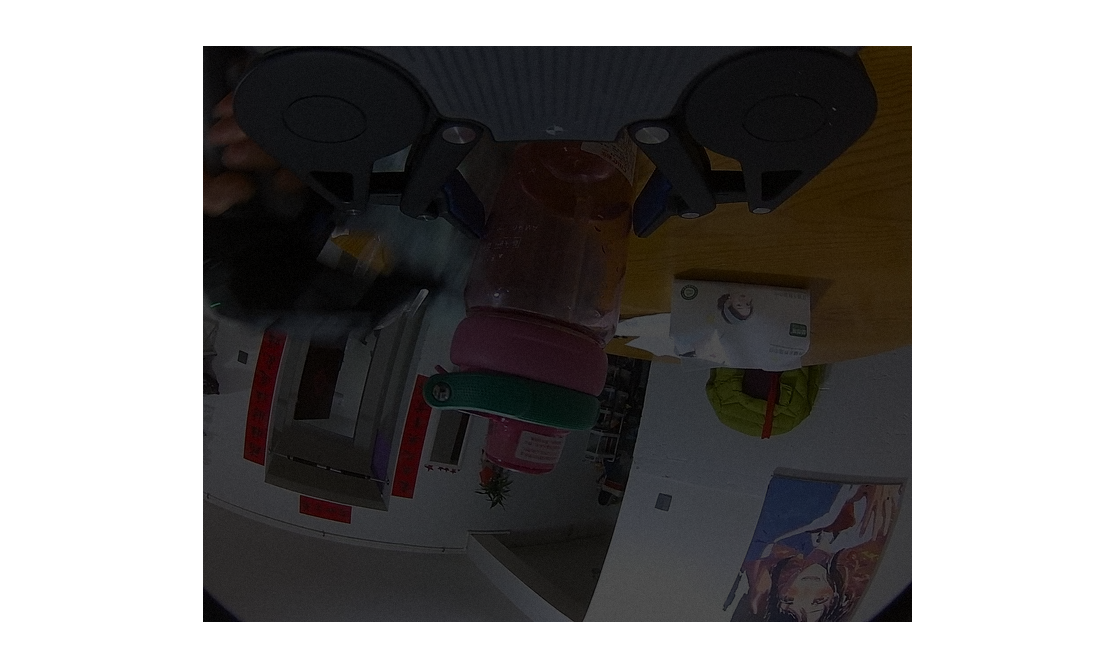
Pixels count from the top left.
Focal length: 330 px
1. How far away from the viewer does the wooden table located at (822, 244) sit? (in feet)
0.7 feet
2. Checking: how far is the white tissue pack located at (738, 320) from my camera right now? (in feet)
0.9 feet
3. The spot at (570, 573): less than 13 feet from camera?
yep
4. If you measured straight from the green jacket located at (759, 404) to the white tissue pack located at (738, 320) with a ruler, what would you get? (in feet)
3.7 feet
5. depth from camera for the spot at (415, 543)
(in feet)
7.3 feet
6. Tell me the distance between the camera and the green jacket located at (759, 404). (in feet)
3.7 feet
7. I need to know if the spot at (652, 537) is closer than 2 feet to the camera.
nope
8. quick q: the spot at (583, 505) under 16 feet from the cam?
yep
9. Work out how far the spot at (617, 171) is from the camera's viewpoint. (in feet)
0.4 feet
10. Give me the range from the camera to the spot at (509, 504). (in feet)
9.2 feet
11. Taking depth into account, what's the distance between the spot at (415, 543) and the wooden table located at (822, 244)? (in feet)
10.8 feet
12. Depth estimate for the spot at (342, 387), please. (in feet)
11.0 feet
